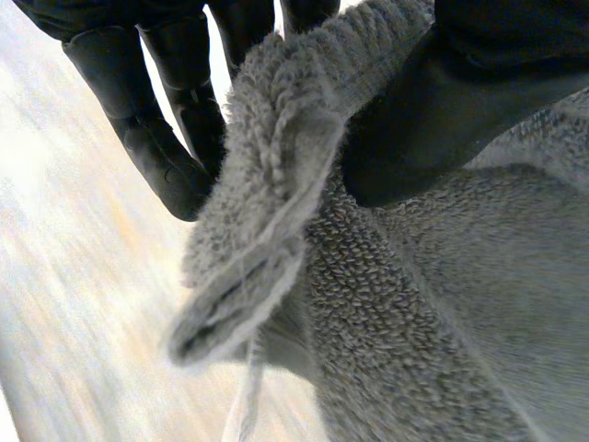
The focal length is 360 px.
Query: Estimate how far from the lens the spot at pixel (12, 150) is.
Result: Around 0.553 metres.
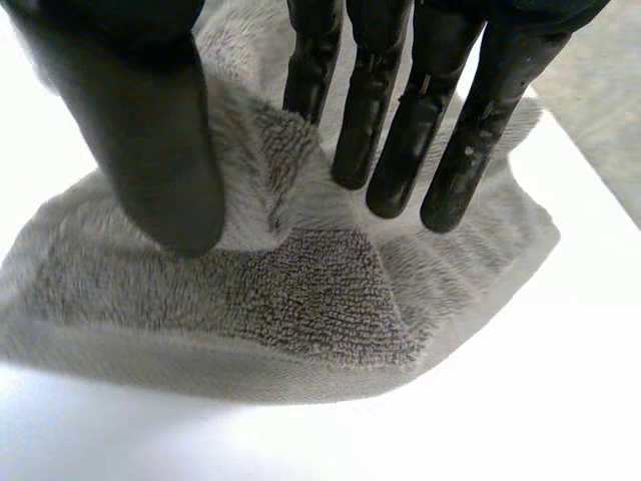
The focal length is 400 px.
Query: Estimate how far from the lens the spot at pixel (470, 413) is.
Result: Around 0.253 metres.
